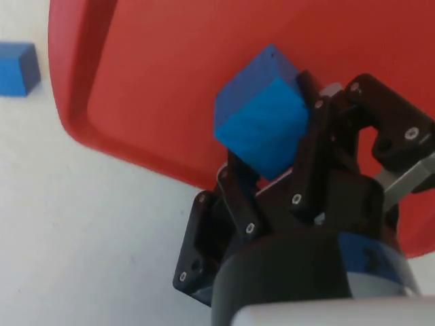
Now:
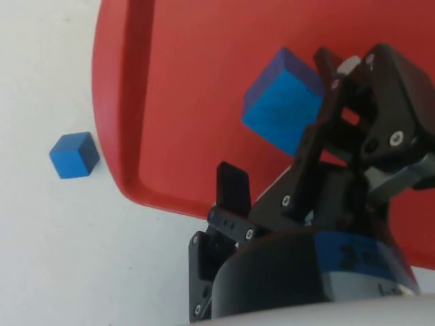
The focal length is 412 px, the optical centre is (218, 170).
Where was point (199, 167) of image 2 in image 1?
[164, 111]
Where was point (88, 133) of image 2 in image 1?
[32, 45]
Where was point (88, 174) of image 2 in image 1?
[26, 95]
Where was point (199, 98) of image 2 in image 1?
[181, 24]
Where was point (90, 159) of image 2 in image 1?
[31, 78]
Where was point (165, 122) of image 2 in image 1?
[134, 48]
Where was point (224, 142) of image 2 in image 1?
[200, 85]
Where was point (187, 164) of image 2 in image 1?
[150, 105]
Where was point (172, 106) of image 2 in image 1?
[146, 28]
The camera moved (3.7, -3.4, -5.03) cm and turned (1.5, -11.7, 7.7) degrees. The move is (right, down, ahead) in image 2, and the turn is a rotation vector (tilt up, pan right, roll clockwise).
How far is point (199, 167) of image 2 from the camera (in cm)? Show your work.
Match in image 1: (164, 111)
Lens distortion: small
Without the rotation = (164, 111) rotated by (-1.5, 11.7, -7.7) degrees = (242, 124)
Parallax in x = 242 - 199 = 43 px
Pixels from centre = 242 - 218 = 24 px
Depth = (focal length · move right - pixels from centre · move ahead) / parallax = (412 · 3.7 - 24 · (-5.03)) / 43 = (1524.4 - (-120.72)) / 43 = 1645.12 / 43 = 38.3 cm
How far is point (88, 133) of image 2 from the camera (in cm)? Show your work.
Match in image 1: (32, 45)
Lens distortion: small
Without the rotation = (32, 45) rotated by (-1.5, 11.7, -7.7) degrees = (114, 83)
Parallax in y = 83 - 133 = -50 px
Pixels from centre = 83 - 170 = -87 px
Depth = (focal length · move down - pixels from centre · move ahead) / parallax = (412 · (-3.4) - (-87) · (-5.03)) / (-50) = (-1400.8 - 437.61) / (-50) = -1838.41 / (-50) = 36.8 cm
